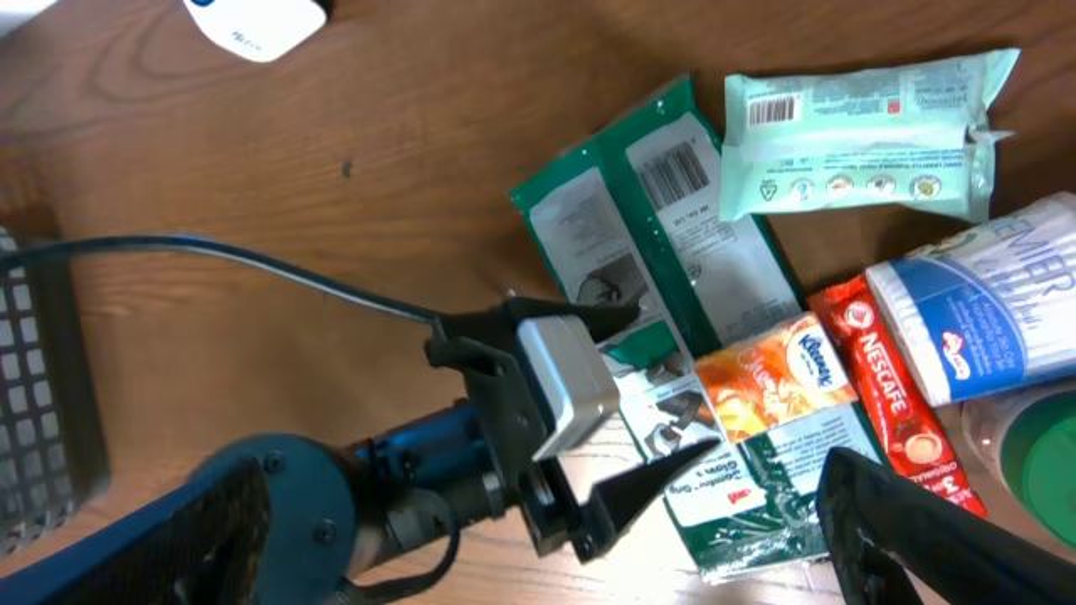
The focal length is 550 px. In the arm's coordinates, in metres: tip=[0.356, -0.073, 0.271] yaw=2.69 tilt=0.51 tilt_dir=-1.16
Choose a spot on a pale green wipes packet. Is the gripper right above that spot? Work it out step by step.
Pale green wipes packet: at (868, 136)
Where the gripper would land: (705, 316)
Error right in the image ~ 0.080 m
Error up in the image ~ 0.100 m
Image right, in the arm's axes = (cos(yaw), sin(yaw)) = (cos(2.69), sin(2.69)) = (-0.900, 0.436)
Image up, in the arm's axes = (-sin(yaw), cos(yaw)) = (-0.436, -0.900)
Move = error right * image right + error up * image up = 0.080 * (-0.900, 0.436) + 0.100 * (-0.436, -0.900) = (-0.116, -0.055) m
Target = tip + move = (0.356, -0.073) + (-0.116, -0.055) = (0.240, -0.128) m
Distance to move = sqrt((-0.116)**2 + (-0.055)**2) = 0.128 m
Lined up (within 0.02 m)? 0.128 >= 0.02, so no
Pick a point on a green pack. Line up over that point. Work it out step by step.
Green pack: at (617, 204)
Where the gripper would land: (705, 316)
Error right in the image ~ -0.056 m
Error up in the image ~ 0.070 m
Image right, in the arm's axes = (cos(yaw), sin(yaw)) = (cos(2.69), sin(2.69)) = (-0.900, 0.436)
Image up, in the arm's axes = (-sin(yaw), cos(yaw)) = (-0.436, -0.900)
Move = error right * image right + error up * image up = -0.056 * (-0.900, 0.436) + 0.070 * (-0.436, -0.900) = (0.020, -0.087) m
Target = tip + move = (0.356, -0.073) + (0.020, -0.087) = (0.376, -0.160) m
Distance to move = sqrt(0.020**2 + (-0.087)**2) = 0.089 m
Lined up already (within 0.02 m)? 0.089 >= 0.02, so no
